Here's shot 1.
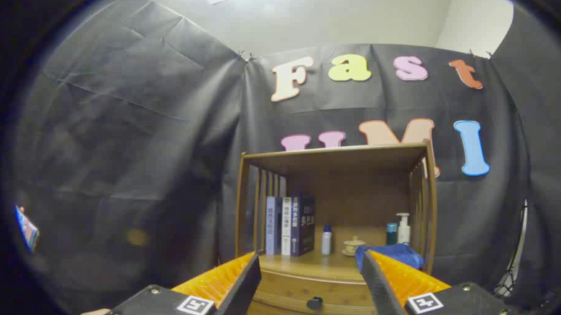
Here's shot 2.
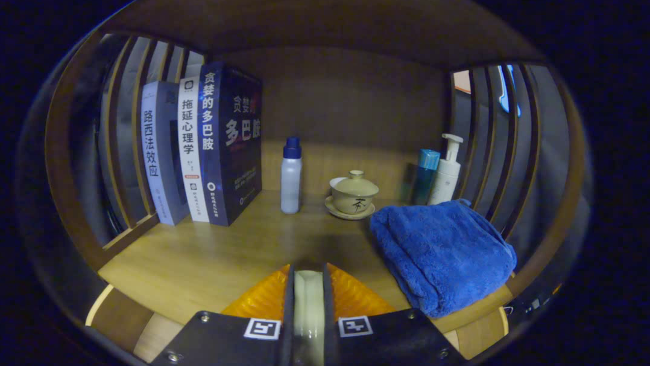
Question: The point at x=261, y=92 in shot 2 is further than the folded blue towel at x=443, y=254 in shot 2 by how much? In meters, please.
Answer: It's 0.178 metres farther away.

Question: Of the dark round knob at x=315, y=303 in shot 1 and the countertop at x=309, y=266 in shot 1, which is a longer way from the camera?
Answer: The countertop.

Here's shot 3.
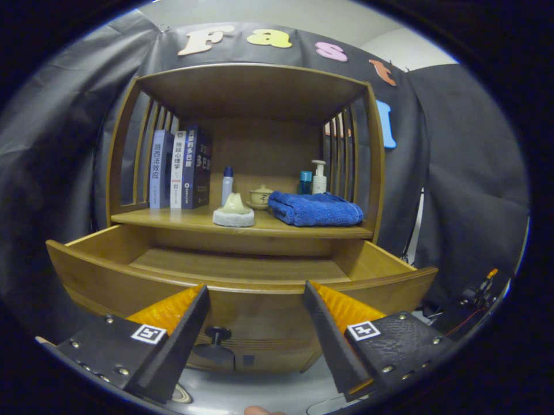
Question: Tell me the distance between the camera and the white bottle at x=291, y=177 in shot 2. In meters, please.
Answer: The camera is 0.300 metres from the white bottle at x=291, y=177 in shot 2.

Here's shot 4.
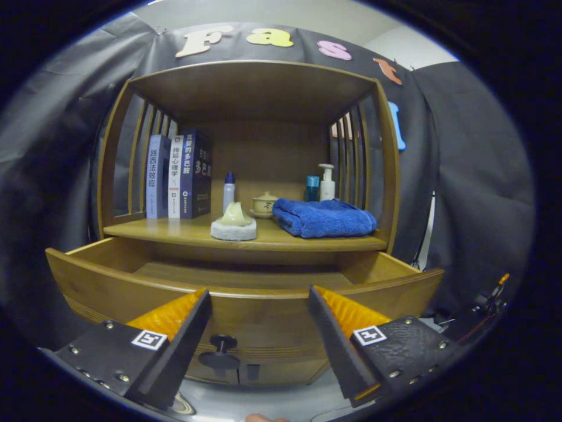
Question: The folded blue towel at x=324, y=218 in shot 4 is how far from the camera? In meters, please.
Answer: It's 0.314 metres away.

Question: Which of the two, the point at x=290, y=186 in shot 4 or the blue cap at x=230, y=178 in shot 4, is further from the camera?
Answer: My answer is the point at x=290, y=186 in shot 4.

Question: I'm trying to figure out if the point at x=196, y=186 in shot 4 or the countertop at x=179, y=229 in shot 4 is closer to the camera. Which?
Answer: That would be the countertop at x=179, y=229 in shot 4.

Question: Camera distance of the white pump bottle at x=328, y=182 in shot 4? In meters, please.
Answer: I'd estimate 0.545 metres.

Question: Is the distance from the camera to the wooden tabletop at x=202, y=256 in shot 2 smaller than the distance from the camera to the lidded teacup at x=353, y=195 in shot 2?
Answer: yes

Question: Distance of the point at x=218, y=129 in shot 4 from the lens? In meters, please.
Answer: Maybe 0.584 metres.

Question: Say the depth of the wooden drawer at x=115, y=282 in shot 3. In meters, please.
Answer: The depth is 0.127 metres.

